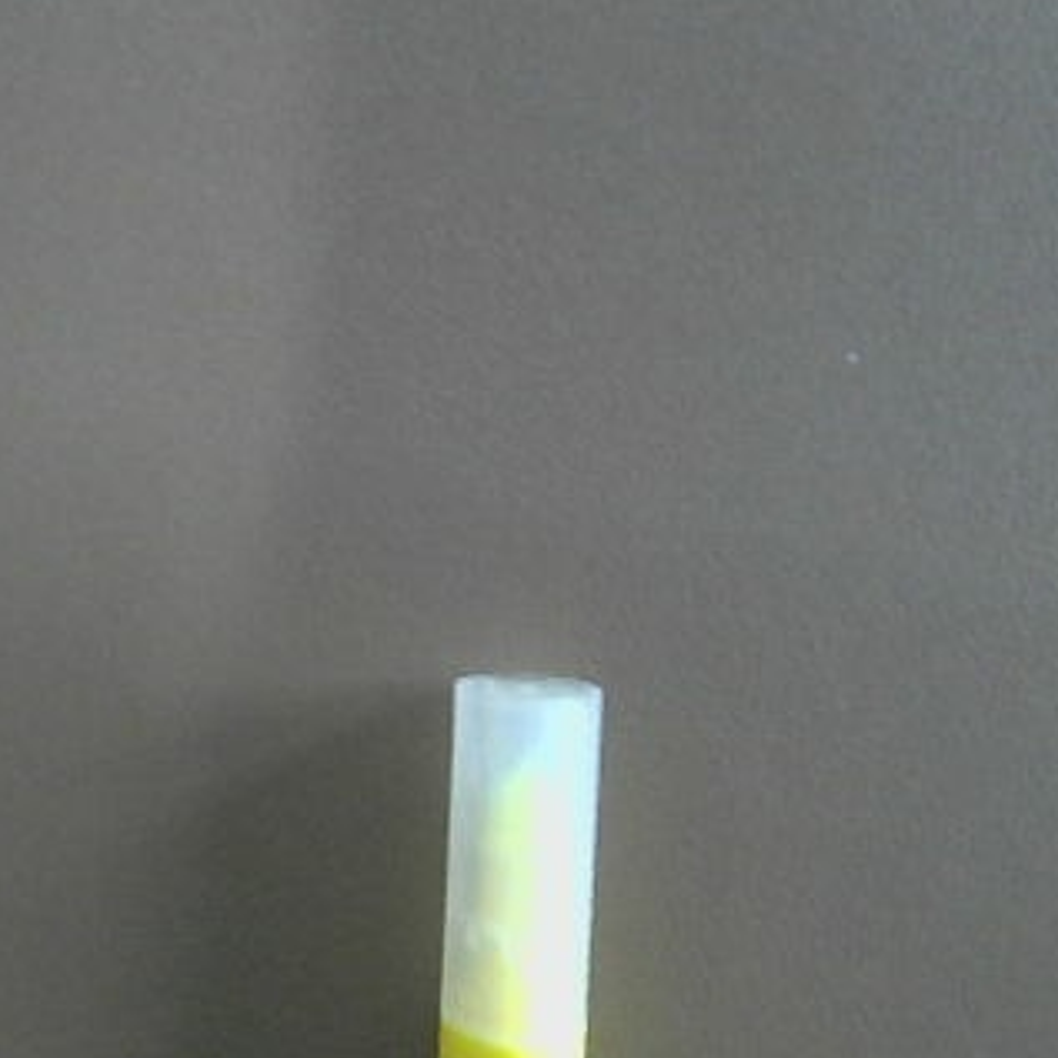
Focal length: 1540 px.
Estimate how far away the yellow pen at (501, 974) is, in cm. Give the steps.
Actual size ≈ 1.6 cm
Edge pixels: (441, 972), (587, 978)
Apparent size = √((587 − 441)² + (978 − 972)²) = 146 px
Distance = focal length × actual size / apparent size = 1540 × 1.6 / 146 = 16.9 cm
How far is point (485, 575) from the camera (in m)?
0.173
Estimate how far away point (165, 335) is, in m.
0.171
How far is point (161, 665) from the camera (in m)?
0.172
